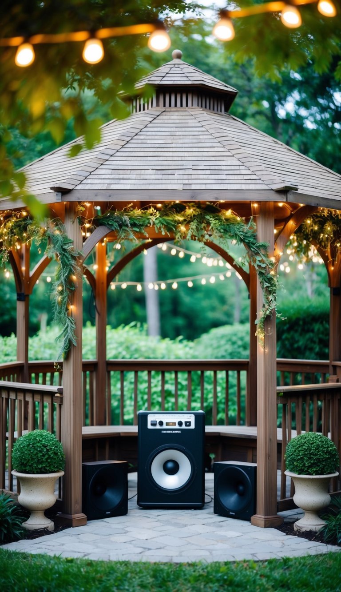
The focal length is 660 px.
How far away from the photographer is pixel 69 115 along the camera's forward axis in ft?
10.8

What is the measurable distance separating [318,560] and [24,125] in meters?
3.52

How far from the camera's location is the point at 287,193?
573 centimetres

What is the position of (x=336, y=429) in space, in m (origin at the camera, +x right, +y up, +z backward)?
(1.64, -1.31, -6.53)

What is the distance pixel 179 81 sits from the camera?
279 inches

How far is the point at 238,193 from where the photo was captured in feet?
18.9

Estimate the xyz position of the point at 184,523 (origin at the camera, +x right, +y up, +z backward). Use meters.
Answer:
(0.12, -1.98, -5.75)

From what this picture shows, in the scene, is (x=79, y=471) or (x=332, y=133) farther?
(x=332, y=133)

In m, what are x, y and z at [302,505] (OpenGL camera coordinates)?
(1.12, -1.78, -5.64)

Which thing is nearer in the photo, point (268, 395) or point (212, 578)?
point (212, 578)

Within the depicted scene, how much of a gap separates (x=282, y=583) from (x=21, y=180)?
2981 millimetres

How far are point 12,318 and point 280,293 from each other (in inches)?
250

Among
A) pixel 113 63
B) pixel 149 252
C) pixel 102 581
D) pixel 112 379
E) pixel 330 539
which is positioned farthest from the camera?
pixel 149 252

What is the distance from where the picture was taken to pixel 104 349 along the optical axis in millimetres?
8102

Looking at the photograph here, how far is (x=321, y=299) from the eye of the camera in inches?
399

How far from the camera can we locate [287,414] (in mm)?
7379

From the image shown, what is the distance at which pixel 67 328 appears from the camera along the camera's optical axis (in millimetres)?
5758

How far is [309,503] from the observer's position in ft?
18.4

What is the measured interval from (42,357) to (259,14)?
25.3ft

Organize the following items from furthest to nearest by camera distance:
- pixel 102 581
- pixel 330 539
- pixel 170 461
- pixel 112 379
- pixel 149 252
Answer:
1. pixel 149 252
2. pixel 112 379
3. pixel 170 461
4. pixel 330 539
5. pixel 102 581

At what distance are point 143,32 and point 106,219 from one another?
8.70 feet

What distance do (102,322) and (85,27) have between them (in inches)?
191

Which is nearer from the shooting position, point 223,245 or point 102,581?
point 102,581
